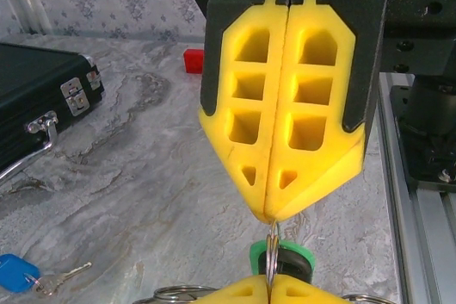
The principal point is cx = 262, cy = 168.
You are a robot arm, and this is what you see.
Describe the blue key's position with the gripper's fingertips as the reference point: three values x, y, z in cm, camera axes x forward, y left, z up.
(16.5, 19.7, -4.4)

